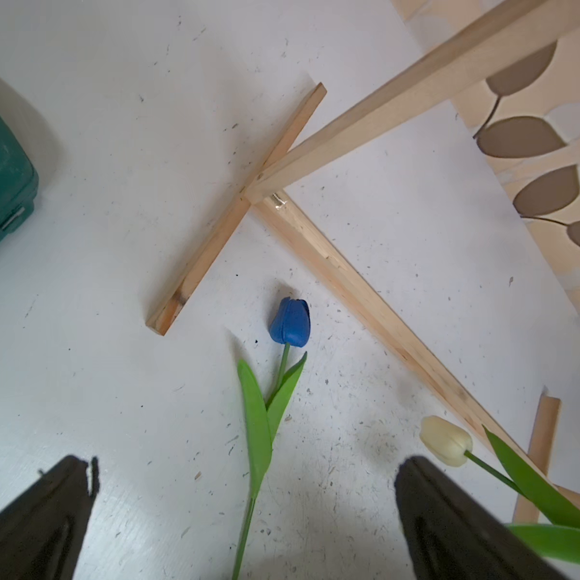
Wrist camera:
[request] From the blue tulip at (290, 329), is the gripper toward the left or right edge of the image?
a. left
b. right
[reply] a
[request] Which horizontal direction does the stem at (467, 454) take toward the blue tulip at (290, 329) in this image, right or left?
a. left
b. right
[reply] a
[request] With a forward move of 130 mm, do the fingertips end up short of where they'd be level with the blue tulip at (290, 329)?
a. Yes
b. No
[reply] a
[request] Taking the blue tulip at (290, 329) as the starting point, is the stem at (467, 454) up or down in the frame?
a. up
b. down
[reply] b
